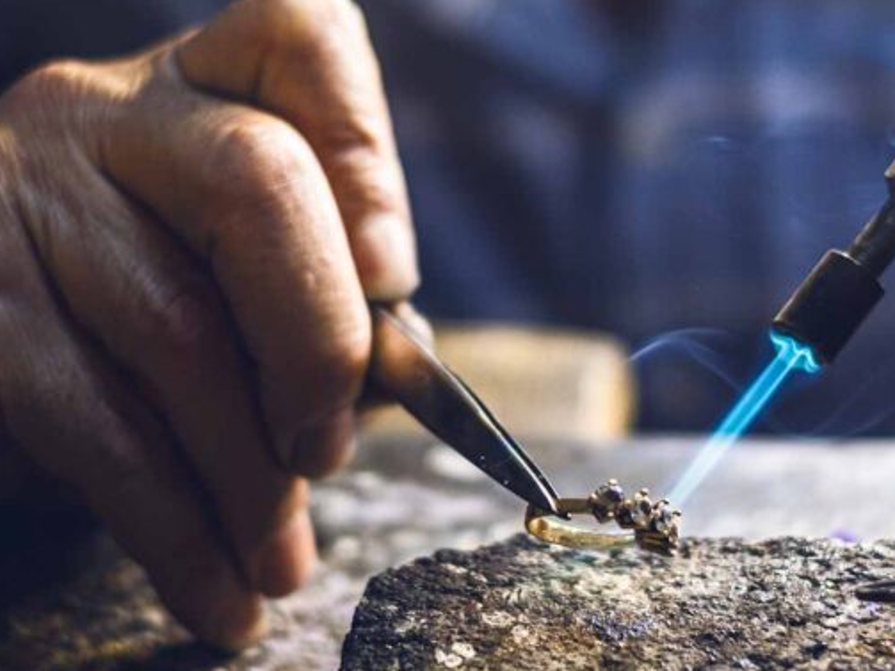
the tweezers at pixel (x=451, y=410) z distance from camera = 28.6cm
measured depth of the spot at pixel (x=484, y=630) = 26.4cm
depth at the gold ring at pixel (x=572, y=531) = 27.4cm
